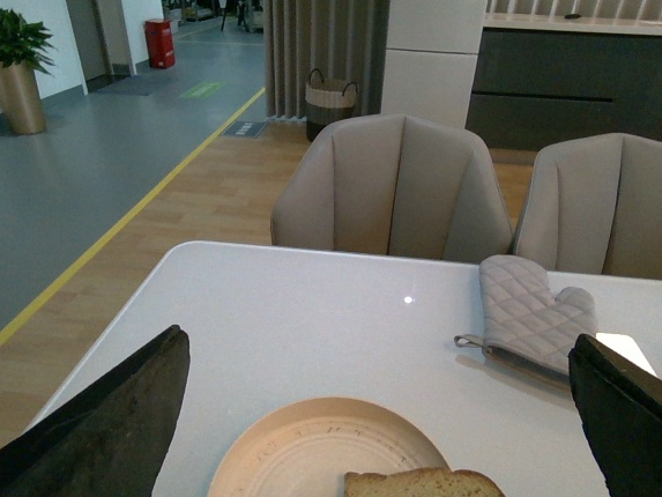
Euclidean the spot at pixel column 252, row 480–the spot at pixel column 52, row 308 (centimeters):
161
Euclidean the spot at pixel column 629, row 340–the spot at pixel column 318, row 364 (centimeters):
42
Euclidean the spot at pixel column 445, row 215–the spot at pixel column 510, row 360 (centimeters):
39
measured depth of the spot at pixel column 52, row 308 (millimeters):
1727
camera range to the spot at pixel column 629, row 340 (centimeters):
62
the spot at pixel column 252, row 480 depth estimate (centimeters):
44
